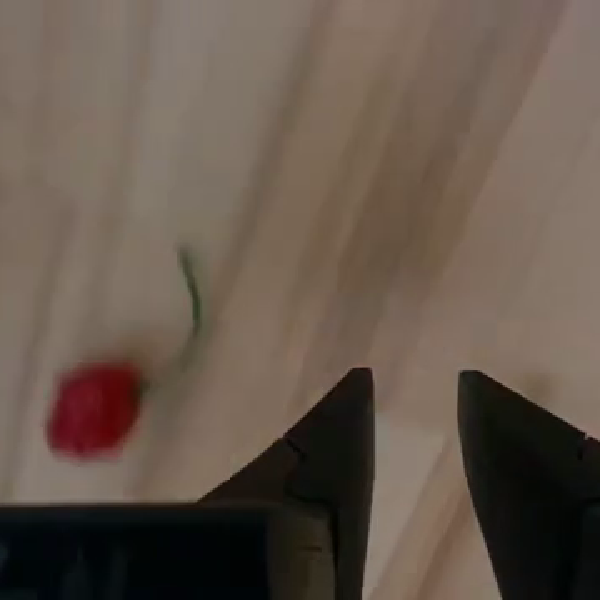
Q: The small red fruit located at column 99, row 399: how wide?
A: 0.8 in.
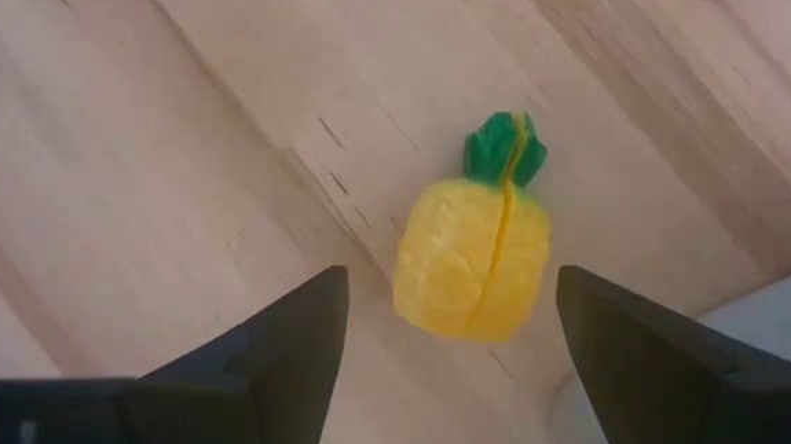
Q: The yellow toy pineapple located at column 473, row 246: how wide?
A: 1.7 in.
